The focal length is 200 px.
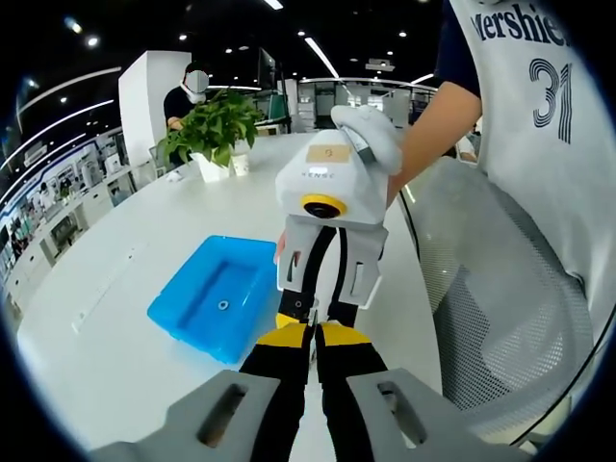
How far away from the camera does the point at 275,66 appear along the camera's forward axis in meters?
1.427

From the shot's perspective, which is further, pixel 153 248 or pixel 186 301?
pixel 153 248

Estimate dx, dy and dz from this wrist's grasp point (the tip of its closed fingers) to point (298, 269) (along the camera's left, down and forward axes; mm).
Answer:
(14, -29, 49)

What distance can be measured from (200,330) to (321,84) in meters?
6.555

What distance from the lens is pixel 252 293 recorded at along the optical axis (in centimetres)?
21.5

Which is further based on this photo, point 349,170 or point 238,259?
point 238,259

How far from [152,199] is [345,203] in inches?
32.79

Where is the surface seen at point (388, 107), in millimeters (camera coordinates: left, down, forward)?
(-2219, -3645, 4787)

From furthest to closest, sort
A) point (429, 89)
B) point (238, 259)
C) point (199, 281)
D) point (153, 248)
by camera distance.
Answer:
point (429, 89), point (153, 248), point (238, 259), point (199, 281)

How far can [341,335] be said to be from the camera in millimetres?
95

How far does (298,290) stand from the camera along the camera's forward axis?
160 mm

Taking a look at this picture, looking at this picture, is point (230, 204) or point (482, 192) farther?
point (230, 204)

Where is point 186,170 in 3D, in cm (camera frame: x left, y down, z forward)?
(68.1, -33.8, 91.8)

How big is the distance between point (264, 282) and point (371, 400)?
0.714 feet

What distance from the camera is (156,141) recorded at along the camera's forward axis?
2049 millimetres

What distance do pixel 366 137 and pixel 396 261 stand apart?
0.795ft

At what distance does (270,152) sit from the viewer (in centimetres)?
101.4

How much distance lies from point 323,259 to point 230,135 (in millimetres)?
535

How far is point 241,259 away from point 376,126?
0.875 ft

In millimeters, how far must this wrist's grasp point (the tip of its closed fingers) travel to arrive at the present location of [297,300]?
45

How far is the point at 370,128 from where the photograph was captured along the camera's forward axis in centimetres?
10.7

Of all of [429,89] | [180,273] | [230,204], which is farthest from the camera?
[429,89]

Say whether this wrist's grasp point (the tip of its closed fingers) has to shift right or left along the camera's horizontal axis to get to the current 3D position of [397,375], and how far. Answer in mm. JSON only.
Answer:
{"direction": "right", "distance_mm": 26}

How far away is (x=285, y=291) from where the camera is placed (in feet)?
0.533

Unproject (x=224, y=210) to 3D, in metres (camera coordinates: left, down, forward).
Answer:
(0.220, -0.058, 0.481)

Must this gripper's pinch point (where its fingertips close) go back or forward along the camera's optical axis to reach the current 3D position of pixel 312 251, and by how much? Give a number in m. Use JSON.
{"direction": "forward", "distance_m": 0.050}

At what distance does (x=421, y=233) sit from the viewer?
0.353 meters
